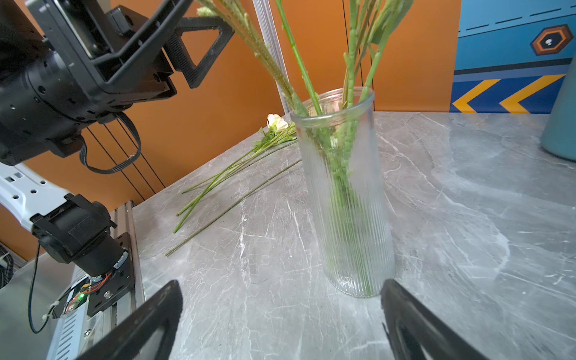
Checking the spot at column 53, row 62 against the spot at column 421, row 247, the farther from the camera turns out to be the spot at column 421, row 247.
The spot at column 277, row 113 sits 95 centimetres from the camera.
From the viewpoint of this photo, the spot at column 485, row 108 is 47 centimetres away.
The segment joining the spot at column 53, row 62 and the spot at column 277, row 113 has a length of 83 centimetres.
Of the spot at column 442, row 161 and the spot at column 90, row 150, the one with the larger depth is the spot at column 90, row 150.
From the look of it, the spot at column 278, row 220 is 37 centimetres from the camera.
